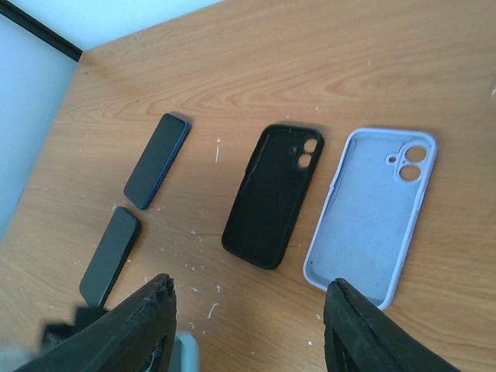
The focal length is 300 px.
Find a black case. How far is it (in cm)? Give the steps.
Pixel: (274, 184)
Edge pixels: (247, 260), (295, 127)
Apparent size = sqrt((295 - 247)^2 + (260 - 127)^2) = 141 px
Physical size ≈ 15.2 cm
Distance = focal length * physical size / apparent size = 300 * 15.2 / 141 = 32.3 cm
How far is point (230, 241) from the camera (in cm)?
33.5
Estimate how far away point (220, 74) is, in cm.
44.8
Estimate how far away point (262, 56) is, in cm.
40.8
